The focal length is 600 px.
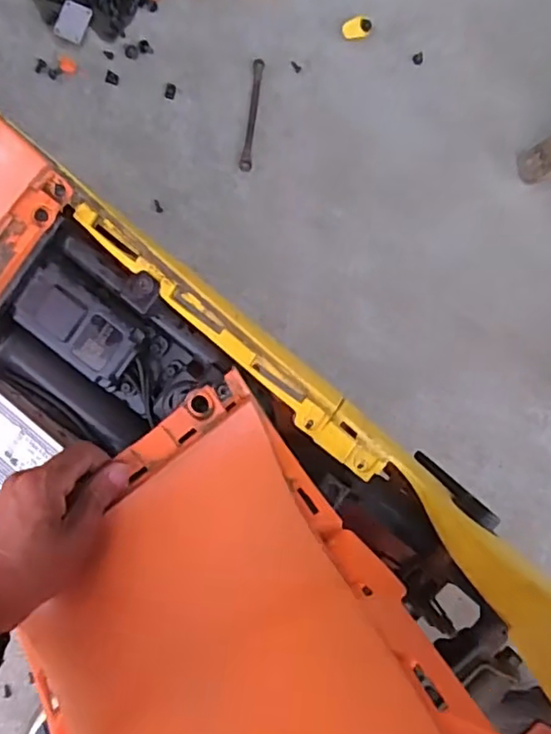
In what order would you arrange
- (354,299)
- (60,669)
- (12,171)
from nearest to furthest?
(60,669)
(12,171)
(354,299)

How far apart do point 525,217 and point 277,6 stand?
0.407 m

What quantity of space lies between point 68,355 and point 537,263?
0.606 meters

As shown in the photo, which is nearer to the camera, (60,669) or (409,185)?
(60,669)

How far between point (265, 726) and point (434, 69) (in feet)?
2.554

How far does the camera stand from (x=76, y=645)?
36.4cm

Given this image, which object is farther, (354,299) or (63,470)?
(354,299)

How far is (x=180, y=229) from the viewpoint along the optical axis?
74.1cm

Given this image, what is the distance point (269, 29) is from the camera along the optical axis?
29.99 inches

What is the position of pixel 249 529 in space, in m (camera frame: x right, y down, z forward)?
(-0.017, 0.104, 0.378)

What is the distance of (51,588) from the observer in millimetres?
360

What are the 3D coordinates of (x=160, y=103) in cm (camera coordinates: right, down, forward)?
(-13.9, -31.9, 75.0)

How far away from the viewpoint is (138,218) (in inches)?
28.93

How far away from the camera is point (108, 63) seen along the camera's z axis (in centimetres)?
74.5

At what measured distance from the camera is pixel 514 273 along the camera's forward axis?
2.609 feet

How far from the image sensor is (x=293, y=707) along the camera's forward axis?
23.7 cm

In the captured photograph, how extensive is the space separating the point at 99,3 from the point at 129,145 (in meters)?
0.171

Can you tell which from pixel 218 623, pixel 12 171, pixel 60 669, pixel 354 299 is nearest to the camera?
pixel 218 623

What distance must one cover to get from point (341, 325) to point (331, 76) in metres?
0.312

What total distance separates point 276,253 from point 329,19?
0.296 meters

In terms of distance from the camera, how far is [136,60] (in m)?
0.748

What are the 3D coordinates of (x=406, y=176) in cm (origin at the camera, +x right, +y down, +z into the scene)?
(16.9, -24.5, 79.0)
